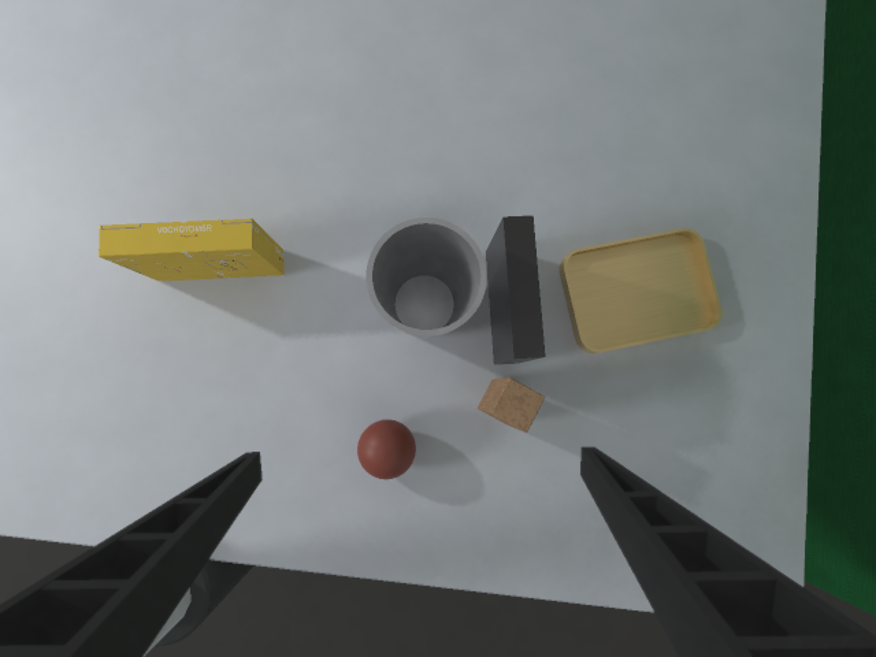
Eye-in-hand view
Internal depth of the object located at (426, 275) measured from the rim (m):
0.136
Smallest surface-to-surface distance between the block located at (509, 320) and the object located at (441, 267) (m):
0.024
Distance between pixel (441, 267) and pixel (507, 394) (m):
0.146
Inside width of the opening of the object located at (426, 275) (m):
0.085
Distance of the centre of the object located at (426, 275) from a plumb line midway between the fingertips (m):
0.108
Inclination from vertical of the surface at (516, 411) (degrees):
90
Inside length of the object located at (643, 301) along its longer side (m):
0.148
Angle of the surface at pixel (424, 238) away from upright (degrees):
5
